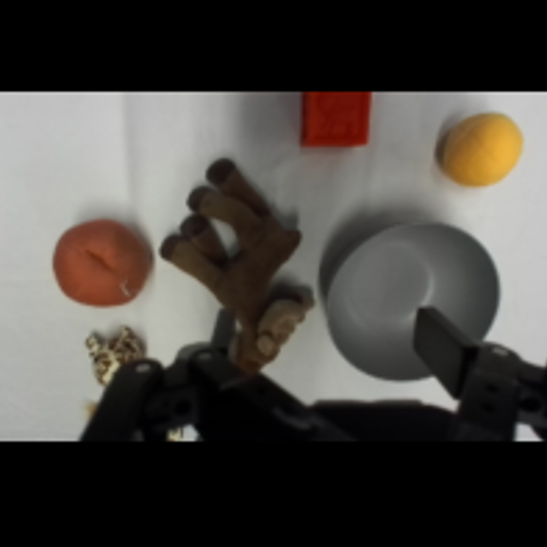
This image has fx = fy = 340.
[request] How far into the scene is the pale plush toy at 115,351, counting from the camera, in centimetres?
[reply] It's 40.1 centimetres away.
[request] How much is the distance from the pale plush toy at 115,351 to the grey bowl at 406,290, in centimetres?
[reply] Approximately 35.7 centimetres.
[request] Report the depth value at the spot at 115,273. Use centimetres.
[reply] Its depth is about 33.8 centimetres.
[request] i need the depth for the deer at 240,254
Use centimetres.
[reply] I'd say 34.8 centimetres.
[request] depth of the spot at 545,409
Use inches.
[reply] The depth is 4.1 inches.
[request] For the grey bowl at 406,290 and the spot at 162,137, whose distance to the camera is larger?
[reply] The grey bowl at 406,290 is farther.
